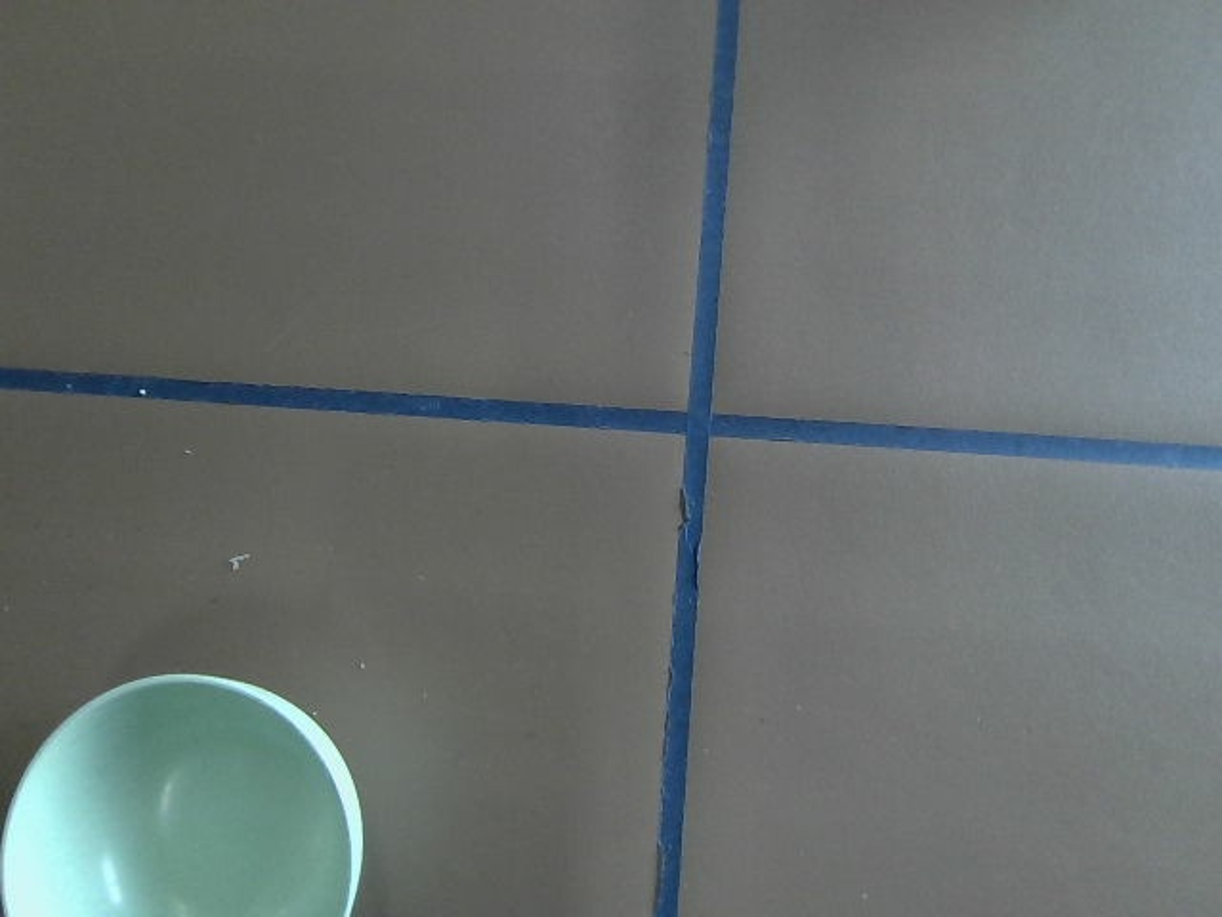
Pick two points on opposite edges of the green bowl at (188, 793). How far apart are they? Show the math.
Actual size ≈ 12.5 cm
Opposite edges: (16, 795), (356, 795)
Apparent size = 356 − 16 = 340 px
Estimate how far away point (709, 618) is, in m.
0.381
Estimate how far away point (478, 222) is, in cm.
40.2
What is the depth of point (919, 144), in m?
0.395
